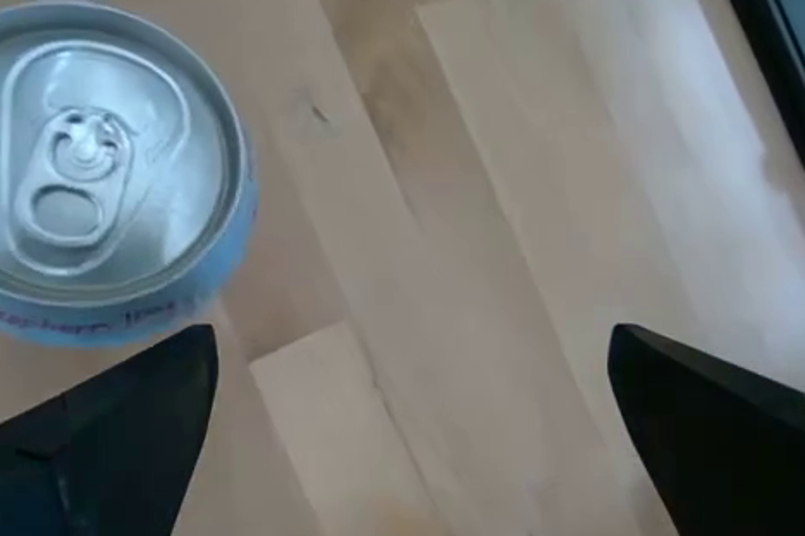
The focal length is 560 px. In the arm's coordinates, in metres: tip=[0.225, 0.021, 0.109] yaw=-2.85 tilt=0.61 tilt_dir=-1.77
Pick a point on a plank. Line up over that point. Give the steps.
Plank: pixel (363, 488)
Going straight down, the gripper lands at: (301, 350)
Gap right in the image ~ 0.028 m
Gap up in the image ~ -0.056 m
Image right, in the arm's axes = (cos(yaw), sin(yaw)) = (cos(-2.85), sin(-2.85)) = (-0.958, -0.287)
Image up, in the arm's axes = (-sin(yaw), cos(yaw)) = (0.287, -0.958)
Move = gap right * image right + gap up * image up = 0.028 * (-0.958, -0.287) + (-0.056) * (0.287, -0.958) = (-0.043, 0.046) m
New position = tip + move = (0.225, 0.021) + (-0.043, 0.046) = (0.182, 0.067) m
Length of the move = sqrt((-0.043)**2 + 0.046**2) = 0.063 m
Lined up before the move (within 0.02 m)? 0.063 >= 0.02, so no
